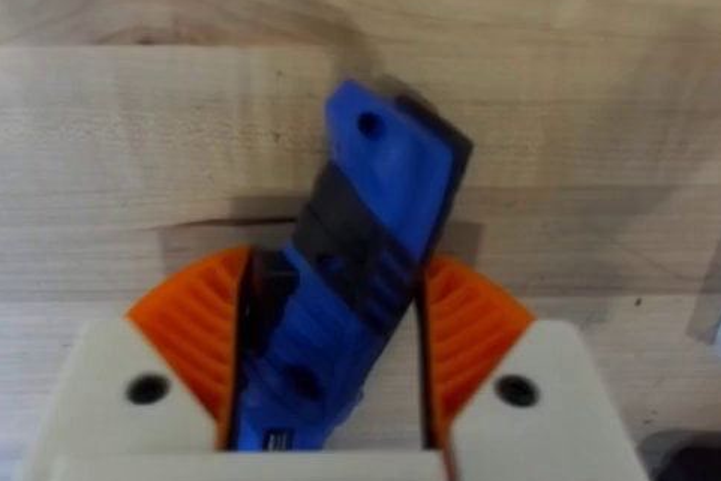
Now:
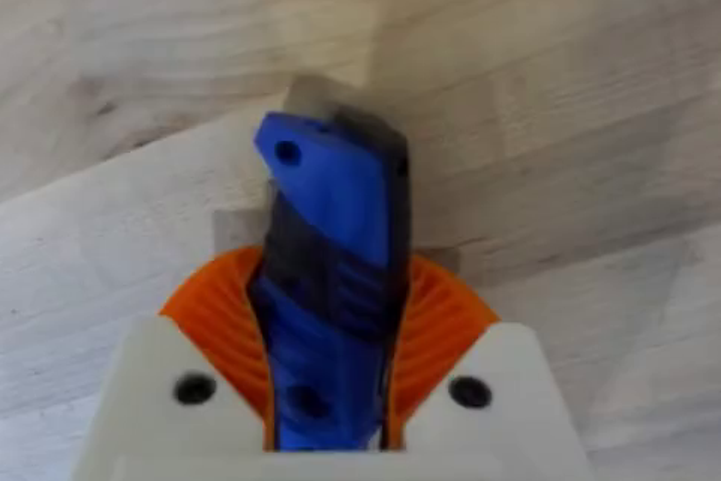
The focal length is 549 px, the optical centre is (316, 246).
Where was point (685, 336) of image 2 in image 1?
hidden
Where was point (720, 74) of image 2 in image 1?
[687, 173]
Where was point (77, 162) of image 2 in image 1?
[57, 33]
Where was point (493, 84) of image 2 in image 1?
[520, 115]
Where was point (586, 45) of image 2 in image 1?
[606, 111]
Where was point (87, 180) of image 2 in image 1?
[62, 59]
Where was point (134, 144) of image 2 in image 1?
[138, 40]
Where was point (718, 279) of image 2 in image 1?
[613, 340]
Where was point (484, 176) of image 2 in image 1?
[476, 196]
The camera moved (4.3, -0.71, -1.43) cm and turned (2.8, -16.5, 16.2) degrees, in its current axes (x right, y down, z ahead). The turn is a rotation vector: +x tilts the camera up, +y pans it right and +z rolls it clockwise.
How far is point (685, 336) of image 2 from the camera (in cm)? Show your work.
Match in image 1: hidden, so can't triangulate
Estimated depth ~ 19.9 cm
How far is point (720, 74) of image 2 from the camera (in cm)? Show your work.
Match in image 1: (687, 173)
Lens distortion: small
Corrected for the turn = (687, 173) rotated by (-2.8, 16.5, -16.2) degrees = (926, 29)
Shift in x = 926 - 720 = 206 px
Pixels from centre = 926 - 316 = 610 px
Depth = (focal length * move right - pixels from centre * move ahead) / shift = (549 * 4.3 - 610 * (-1.43)) / 206 = (2360.7 - (-872.3)) / 206 = 3233 / 206 = 15.7 cm
